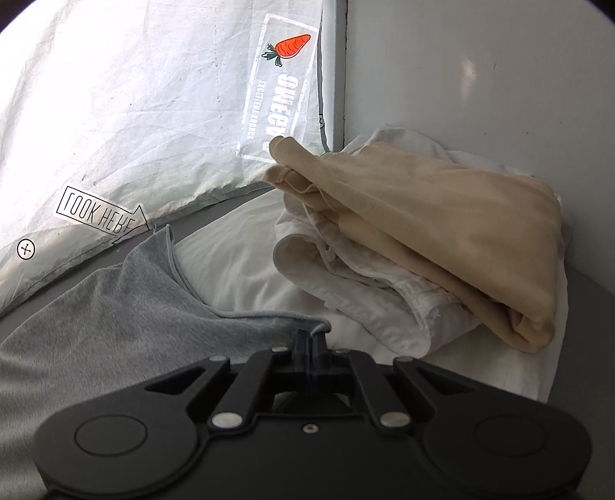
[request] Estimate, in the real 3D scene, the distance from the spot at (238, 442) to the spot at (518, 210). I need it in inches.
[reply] Approximately 9.0 inches.
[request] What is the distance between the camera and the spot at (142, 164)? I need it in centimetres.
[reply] 30.7 centimetres.
